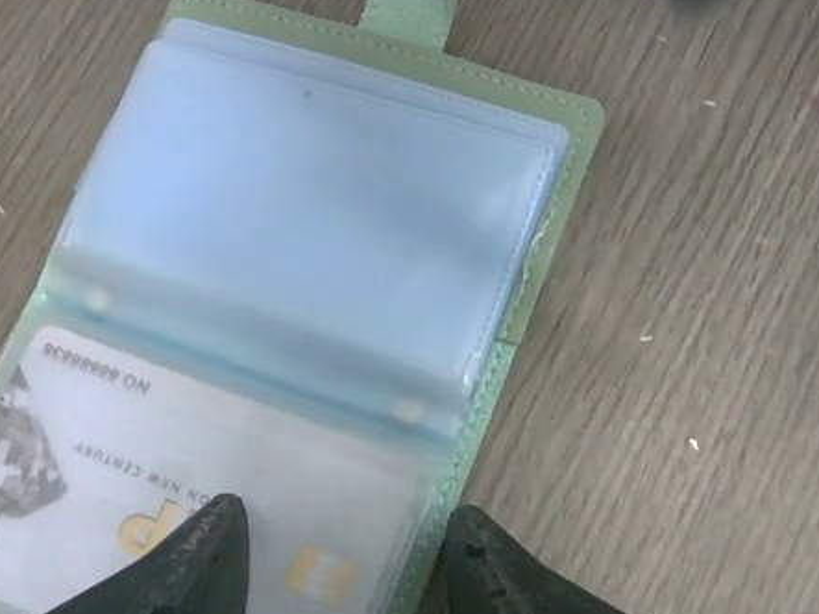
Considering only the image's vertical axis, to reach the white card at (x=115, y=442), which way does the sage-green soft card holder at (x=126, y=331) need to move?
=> down
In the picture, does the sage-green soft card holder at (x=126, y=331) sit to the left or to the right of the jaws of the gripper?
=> left
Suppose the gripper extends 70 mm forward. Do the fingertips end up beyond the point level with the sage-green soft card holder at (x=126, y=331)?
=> yes
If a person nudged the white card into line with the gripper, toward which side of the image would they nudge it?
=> right
